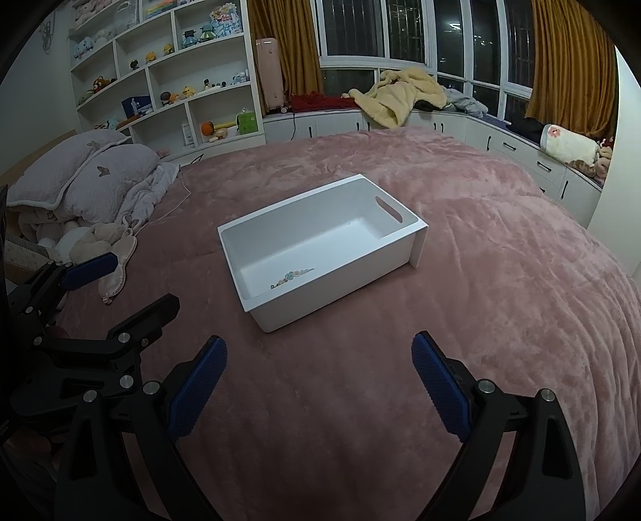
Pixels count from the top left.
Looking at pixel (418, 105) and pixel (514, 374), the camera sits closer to pixel (514, 374).
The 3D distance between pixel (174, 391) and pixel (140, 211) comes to 90.6 cm.
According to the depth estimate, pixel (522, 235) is 45.1 cm from the camera.
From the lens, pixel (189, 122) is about 100.6 cm away.
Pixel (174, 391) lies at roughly 6.8 cm from the camera.
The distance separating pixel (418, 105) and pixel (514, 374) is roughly 199.7 cm.
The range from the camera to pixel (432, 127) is 166.2 cm.
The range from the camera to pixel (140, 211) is 70.1 cm.
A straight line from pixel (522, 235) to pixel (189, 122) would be 148.5 cm long.
